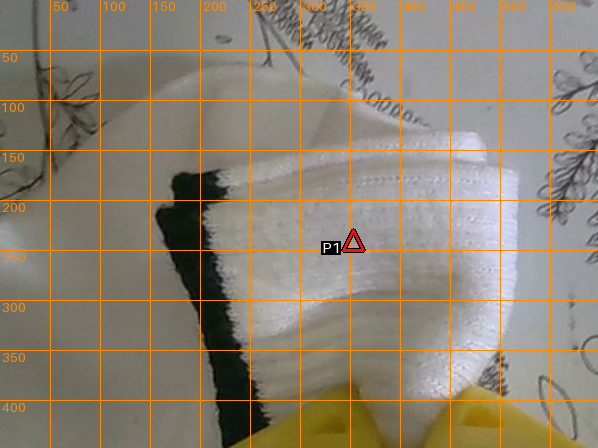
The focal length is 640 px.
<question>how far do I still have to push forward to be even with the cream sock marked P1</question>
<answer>approx. 7 millimeters</answer>
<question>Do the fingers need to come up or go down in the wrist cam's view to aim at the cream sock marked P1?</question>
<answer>up</answer>
